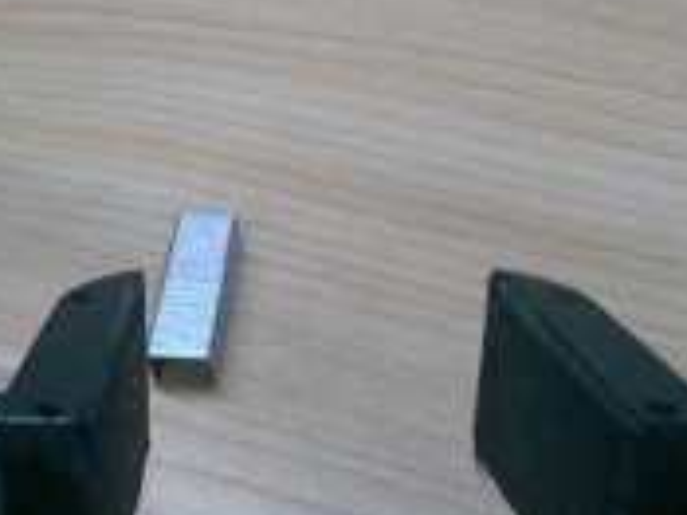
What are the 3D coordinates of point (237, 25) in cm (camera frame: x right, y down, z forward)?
(-2.9, -6.2, 22.8)

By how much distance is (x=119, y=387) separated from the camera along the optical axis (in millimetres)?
81

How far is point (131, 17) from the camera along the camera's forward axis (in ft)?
0.762

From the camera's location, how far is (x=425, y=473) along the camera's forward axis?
0.494 feet

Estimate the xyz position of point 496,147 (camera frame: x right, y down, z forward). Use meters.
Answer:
(0.034, -0.025, 0.198)

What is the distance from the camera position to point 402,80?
0.212 metres

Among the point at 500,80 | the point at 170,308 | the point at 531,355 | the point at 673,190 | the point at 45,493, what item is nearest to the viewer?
the point at 45,493

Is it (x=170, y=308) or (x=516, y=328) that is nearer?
(x=516, y=328)

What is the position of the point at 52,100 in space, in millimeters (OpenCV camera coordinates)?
(-75, -40, 213)

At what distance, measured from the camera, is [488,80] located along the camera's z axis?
0.211m

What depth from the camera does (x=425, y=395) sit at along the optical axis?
6.29 inches

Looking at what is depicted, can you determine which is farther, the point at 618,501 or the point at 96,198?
the point at 96,198

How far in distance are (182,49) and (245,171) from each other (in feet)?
0.158

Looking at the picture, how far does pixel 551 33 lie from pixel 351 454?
12.3cm

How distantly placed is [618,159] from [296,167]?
7.0 cm

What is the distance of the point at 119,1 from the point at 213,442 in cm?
14.0

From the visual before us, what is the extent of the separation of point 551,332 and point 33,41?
7.41 inches

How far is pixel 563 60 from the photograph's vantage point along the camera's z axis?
0.214 m

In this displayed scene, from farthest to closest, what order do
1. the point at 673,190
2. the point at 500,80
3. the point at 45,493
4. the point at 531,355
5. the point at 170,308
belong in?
the point at 500,80 > the point at 673,190 > the point at 170,308 > the point at 531,355 > the point at 45,493

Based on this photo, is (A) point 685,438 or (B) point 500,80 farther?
(B) point 500,80

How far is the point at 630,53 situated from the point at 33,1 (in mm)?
161

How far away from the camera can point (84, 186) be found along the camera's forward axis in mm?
194

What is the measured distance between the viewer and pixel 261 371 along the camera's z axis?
6.44 inches
